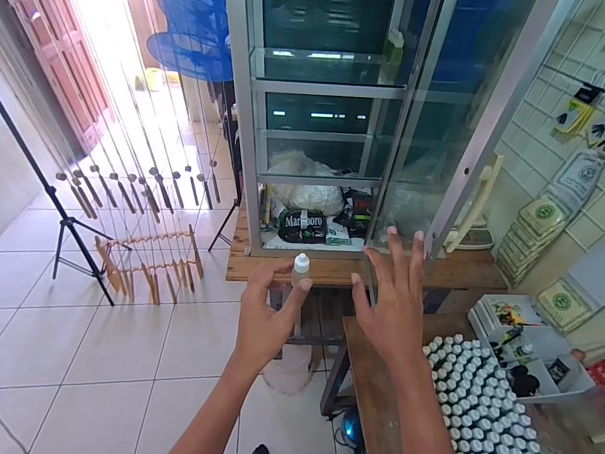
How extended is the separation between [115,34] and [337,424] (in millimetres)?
1658

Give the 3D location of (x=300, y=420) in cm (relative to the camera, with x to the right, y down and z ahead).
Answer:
(-0.9, 81.6, 123.1)

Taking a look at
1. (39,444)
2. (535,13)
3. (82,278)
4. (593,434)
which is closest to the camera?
(535,13)

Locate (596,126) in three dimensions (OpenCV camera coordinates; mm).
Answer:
(599, -204, 595)

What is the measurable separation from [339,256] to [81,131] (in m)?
1.094

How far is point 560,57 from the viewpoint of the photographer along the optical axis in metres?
0.686

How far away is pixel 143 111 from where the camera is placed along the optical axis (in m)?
1.124

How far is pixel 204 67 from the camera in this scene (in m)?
0.743

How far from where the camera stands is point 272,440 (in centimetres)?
117.1

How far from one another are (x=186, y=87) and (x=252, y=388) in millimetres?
1266

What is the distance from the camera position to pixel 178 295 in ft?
5.213

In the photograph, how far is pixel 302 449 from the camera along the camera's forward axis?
3.835 ft

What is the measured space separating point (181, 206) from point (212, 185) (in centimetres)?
21.0

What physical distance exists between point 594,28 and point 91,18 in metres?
1.310

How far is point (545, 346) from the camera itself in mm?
696

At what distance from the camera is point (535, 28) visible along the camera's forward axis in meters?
0.233

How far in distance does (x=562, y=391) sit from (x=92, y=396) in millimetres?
1618

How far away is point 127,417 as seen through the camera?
122.0 cm

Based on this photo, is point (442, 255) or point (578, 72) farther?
point (442, 255)

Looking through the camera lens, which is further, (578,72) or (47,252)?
(47,252)

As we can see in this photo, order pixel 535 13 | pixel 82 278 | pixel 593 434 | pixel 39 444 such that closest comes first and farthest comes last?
pixel 535 13 < pixel 593 434 < pixel 39 444 < pixel 82 278

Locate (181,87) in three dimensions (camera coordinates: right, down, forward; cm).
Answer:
(-46.2, -53.0, 111.0)

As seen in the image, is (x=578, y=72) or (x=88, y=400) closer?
(x=578, y=72)
